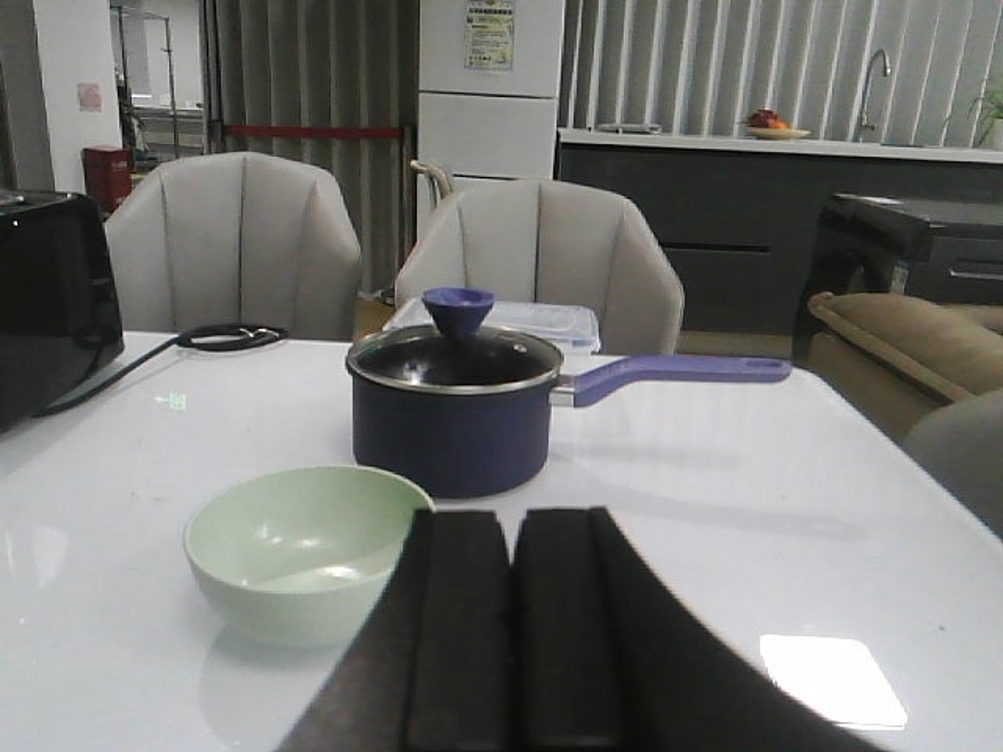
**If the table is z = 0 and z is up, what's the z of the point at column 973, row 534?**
Approx. 0.0 inches

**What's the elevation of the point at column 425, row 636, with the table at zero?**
Approx. 9.0 inches

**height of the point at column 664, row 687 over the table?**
Approx. 9.1 inches

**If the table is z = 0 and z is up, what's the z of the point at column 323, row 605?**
Approx. 1.9 inches

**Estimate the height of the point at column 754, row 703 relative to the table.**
Approx. 9.1 inches

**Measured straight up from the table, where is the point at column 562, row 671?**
Approx. 8.9 inches

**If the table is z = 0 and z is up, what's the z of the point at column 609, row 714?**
Approx. 8.9 inches

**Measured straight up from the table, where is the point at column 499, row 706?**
Approx. 9.0 inches

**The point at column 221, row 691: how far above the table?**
Approx. 0.0 inches

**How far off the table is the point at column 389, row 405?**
Approx. 2.9 inches

